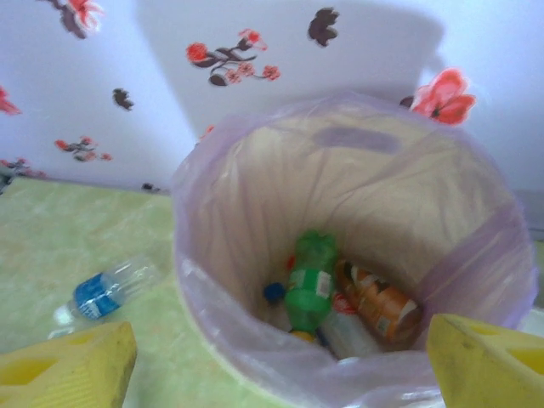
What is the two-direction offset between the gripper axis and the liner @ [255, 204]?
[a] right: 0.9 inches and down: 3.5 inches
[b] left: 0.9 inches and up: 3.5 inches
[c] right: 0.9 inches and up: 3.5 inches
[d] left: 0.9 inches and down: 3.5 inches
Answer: [d]
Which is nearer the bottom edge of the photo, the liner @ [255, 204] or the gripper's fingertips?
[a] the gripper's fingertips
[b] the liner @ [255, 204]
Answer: [a]
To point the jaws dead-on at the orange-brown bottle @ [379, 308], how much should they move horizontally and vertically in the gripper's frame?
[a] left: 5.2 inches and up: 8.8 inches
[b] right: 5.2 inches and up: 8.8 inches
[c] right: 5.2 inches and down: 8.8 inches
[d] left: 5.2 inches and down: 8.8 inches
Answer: [c]
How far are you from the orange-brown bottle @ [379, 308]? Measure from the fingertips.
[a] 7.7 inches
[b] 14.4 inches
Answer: [b]
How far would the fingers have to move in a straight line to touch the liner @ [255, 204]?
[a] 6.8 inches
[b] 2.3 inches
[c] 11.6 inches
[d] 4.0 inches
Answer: [c]
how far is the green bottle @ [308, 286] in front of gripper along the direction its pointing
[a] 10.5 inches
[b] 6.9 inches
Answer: [a]
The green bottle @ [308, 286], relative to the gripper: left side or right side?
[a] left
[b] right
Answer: [b]
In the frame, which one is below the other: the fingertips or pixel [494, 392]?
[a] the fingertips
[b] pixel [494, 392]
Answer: [b]
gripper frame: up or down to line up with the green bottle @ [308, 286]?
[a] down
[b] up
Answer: [a]
